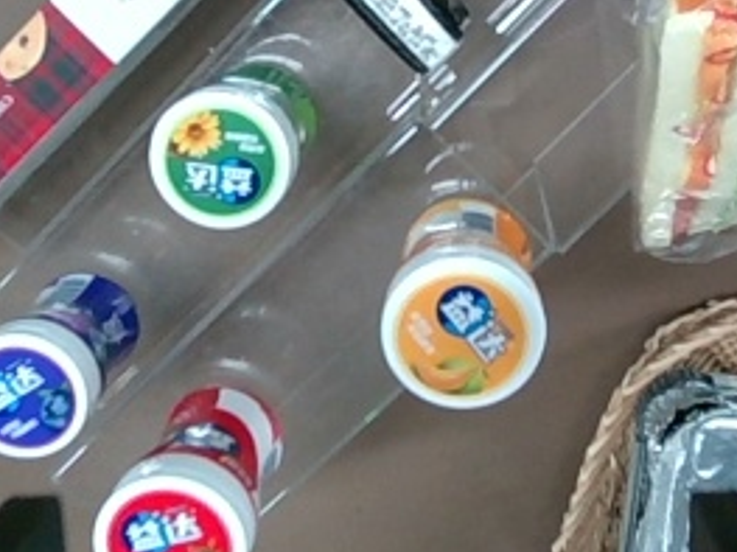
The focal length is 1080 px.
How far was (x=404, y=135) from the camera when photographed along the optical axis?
57.2 centimetres

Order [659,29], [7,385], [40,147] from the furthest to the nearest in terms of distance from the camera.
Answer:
[40,147] > [7,385] > [659,29]

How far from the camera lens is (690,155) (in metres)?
0.362

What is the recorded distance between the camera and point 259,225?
1.956 feet

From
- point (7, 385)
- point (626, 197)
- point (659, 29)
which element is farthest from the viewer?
point (626, 197)

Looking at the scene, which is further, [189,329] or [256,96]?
[189,329]

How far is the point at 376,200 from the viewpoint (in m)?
0.590

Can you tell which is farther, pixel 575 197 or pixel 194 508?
pixel 575 197

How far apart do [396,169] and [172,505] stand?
24.4 cm

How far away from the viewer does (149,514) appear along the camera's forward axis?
40.2 centimetres

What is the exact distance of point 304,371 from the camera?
62.8cm

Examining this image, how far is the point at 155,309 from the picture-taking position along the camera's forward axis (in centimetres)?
62.2

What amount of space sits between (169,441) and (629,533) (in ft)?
0.823

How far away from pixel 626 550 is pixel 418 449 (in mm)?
134

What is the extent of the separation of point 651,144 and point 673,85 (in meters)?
0.037

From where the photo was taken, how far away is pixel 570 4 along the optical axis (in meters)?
0.545

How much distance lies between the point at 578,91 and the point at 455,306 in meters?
0.240

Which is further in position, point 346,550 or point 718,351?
point 346,550

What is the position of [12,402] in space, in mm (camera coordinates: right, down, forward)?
(-144, 50, 462)

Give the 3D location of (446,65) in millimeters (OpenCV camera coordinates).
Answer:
(41, -111, 560)

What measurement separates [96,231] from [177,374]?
0.308 feet

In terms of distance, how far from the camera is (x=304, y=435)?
642mm

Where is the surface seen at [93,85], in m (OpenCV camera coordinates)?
(-0.119, -0.084, 0.476)
